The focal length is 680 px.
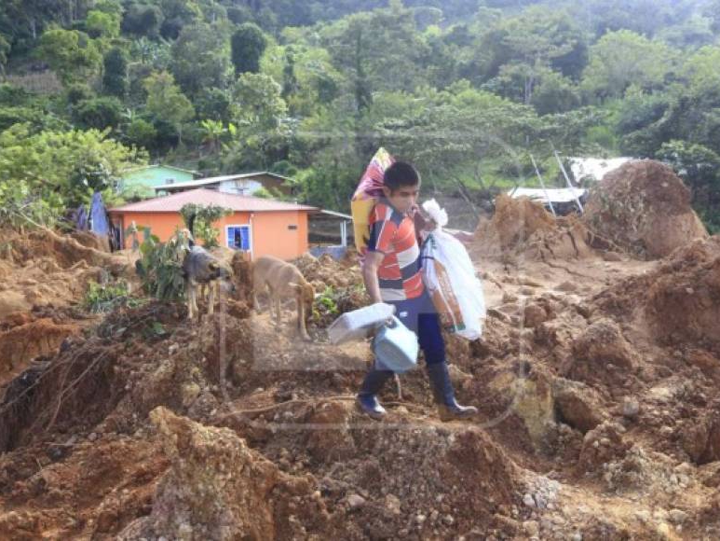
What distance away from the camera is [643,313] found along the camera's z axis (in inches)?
253

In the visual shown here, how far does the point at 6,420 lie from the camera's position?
5731mm

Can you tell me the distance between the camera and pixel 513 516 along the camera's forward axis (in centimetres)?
348

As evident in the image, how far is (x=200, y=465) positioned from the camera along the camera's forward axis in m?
3.34

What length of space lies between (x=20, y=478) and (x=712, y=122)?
838 inches

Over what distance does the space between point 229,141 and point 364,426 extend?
110 ft

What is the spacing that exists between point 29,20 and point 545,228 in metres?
50.5

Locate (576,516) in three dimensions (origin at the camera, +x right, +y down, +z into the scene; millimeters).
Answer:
(1116, 1268, 3503)

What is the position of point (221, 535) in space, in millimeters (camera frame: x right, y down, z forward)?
(-655, 1251, 3233)

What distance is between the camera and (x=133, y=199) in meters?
23.0

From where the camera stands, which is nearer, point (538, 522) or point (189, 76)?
point (538, 522)

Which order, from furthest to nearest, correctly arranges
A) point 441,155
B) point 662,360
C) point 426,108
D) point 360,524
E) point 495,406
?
point 426,108 → point 441,155 → point 662,360 → point 495,406 → point 360,524

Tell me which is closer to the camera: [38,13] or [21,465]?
[21,465]

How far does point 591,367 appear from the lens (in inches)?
211

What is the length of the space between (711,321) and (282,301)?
155 inches

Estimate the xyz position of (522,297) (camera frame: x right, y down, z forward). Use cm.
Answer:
(203, 33, 852)

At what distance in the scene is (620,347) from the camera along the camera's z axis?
5.43 m

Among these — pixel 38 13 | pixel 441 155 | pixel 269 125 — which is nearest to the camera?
pixel 441 155

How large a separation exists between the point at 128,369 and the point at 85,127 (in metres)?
35.0

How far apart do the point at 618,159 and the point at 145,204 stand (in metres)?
13.9

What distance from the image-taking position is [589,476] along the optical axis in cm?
412

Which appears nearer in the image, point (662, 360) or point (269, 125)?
point (662, 360)

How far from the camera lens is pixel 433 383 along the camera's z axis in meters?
4.31
